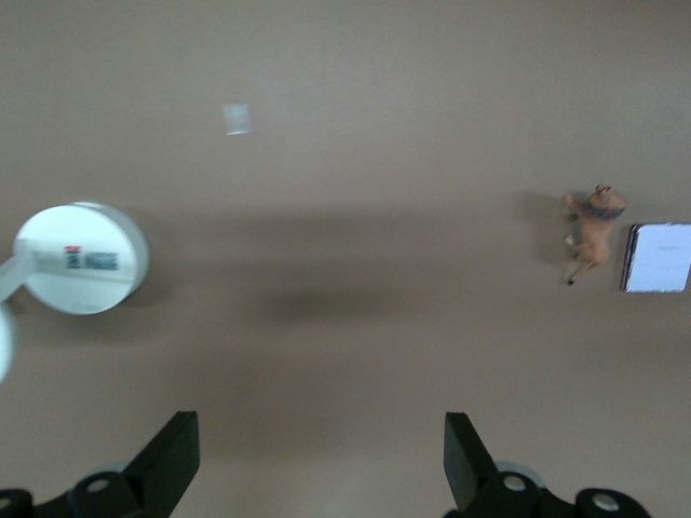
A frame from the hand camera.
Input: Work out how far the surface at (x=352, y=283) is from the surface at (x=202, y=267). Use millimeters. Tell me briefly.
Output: My estimate is 175 mm.
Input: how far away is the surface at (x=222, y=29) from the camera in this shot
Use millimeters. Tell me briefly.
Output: Around 417 mm.
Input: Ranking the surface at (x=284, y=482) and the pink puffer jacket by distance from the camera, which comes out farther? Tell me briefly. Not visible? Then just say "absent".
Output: absent
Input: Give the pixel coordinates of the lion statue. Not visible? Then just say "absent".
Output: (x=592, y=226)
